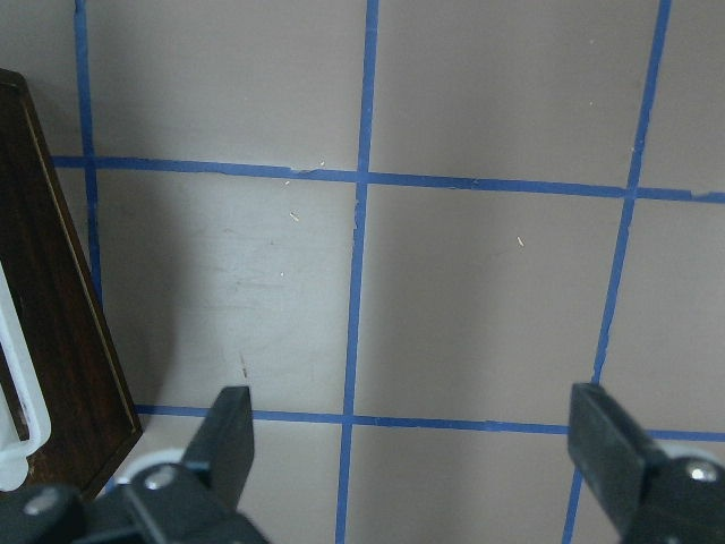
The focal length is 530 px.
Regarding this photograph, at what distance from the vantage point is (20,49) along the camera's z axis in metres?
0.44

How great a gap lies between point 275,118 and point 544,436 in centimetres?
39.7

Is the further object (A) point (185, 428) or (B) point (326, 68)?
(A) point (185, 428)

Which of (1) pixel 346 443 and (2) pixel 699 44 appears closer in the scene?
(2) pixel 699 44

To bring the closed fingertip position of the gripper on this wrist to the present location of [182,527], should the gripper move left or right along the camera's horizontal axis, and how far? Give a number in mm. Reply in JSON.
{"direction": "left", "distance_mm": 42}

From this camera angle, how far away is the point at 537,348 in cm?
50.5

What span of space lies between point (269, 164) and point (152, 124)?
10.4 cm

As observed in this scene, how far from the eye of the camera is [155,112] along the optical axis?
1.482ft

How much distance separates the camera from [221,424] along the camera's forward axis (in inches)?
4.90

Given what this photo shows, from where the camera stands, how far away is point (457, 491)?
54.3cm

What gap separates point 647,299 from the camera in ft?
1.62

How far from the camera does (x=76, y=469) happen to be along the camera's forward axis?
412 mm

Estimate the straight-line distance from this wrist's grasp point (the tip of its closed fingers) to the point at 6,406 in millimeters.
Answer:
313

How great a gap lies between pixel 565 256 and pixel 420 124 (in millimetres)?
178

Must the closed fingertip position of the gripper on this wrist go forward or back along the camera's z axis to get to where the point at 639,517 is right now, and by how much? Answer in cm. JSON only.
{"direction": "back", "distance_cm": 7.7}

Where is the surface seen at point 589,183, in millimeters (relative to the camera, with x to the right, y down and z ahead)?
(192, -77, 467)

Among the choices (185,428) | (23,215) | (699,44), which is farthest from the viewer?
(185,428)

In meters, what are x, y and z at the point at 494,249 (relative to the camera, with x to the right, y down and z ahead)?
(0.111, -0.018, 0.482)

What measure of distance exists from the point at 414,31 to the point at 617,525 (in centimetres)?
40.9

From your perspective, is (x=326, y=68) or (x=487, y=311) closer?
(x=326, y=68)

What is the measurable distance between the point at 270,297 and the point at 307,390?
0.10 meters

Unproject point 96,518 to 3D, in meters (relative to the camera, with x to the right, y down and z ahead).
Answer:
(-0.051, 0.046, 0.098)

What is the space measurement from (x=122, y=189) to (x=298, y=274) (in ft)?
0.56

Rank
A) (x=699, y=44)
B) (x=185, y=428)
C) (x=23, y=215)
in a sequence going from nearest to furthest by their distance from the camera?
(x=23, y=215) < (x=699, y=44) < (x=185, y=428)

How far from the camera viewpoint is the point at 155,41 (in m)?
0.44

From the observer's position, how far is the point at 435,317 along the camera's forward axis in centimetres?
49.8

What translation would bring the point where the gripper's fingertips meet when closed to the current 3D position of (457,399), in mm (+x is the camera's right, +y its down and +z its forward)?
(72, 88, 359)
